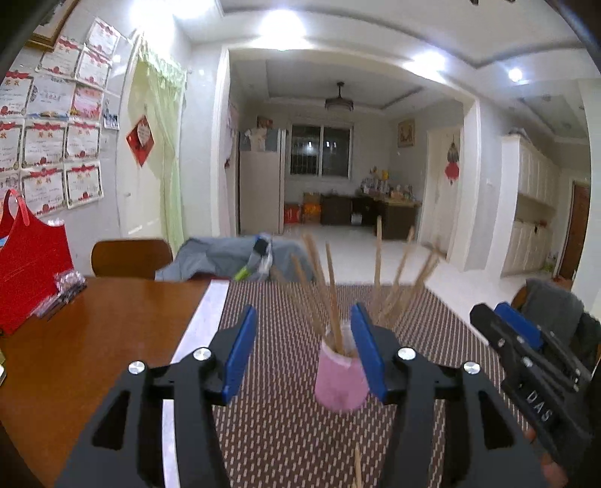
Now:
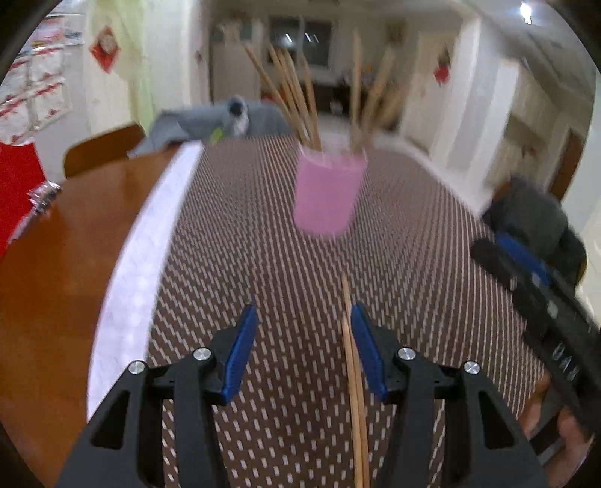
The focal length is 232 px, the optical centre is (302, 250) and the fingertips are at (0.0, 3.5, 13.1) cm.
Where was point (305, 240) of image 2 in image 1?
[325, 412]
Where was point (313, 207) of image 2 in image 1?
[331, 390]
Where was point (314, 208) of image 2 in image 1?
[333, 391]
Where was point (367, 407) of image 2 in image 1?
out of view
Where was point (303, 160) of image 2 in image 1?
[325, 356]
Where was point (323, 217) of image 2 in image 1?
[341, 400]
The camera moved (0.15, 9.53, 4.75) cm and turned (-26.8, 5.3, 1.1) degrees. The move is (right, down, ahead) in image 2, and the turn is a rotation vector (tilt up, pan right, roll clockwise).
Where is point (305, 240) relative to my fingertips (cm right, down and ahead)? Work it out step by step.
In image 1: (325, 412)
Lens distortion: too large to triangulate
Depth ≈ 29.2 cm
Right of the camera = (x - centre x) × depth / focal length = (305 - 302) × 29.2 / 232 = 0.4 cm
Down from the camera = (y - centre y) × depth / focal length = (240 - 250) × 29.2 / 232 = -1.3 cm
From the fingertips = (right, down, depth) - fingertips = (0.4, -1.3, 29.2) - (0.0, 3.5, 13.1) = (0.4, -4.8, 16.1) cm
Would the fingertips close on that exact spot? no
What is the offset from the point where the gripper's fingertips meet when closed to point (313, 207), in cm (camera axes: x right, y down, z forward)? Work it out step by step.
In image 1: (331, 390)
Lens distortion: too large to triangulate
Depth ≈ 26.1 cm
Right of the camera ≈ 1.2 cm
Down from the camera ≈ -5.0 cm
From the fingertips = (right, down, depth) - fingertips = (1.2, -5.0, 26.1) - (0.0, 3.5, 13.1) = (1.2, -8.5, 13.0) cm
Would the fingertips close on that exact spot? no
